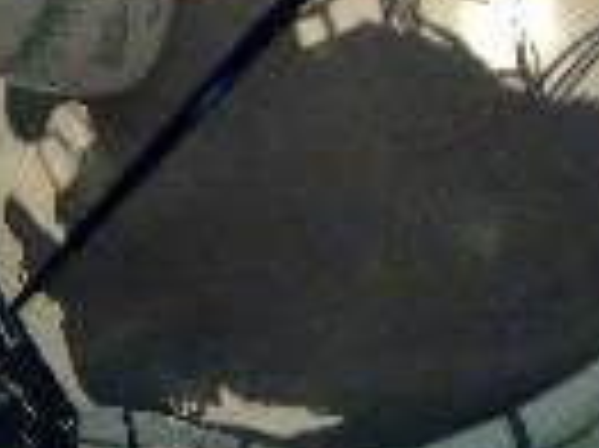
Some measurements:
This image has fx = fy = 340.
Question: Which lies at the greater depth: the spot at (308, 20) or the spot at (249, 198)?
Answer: spot at (249, 198)

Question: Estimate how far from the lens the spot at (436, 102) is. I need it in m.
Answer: 0.088

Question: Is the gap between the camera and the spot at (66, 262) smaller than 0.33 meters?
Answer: yes

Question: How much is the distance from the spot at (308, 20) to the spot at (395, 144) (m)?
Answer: 0.044

